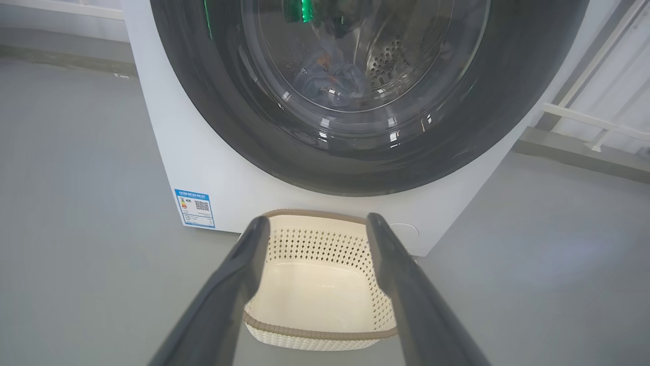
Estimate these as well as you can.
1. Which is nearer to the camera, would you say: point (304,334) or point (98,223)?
point (304,334)
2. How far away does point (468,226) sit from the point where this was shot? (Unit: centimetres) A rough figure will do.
72
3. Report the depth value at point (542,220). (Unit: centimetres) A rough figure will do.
81
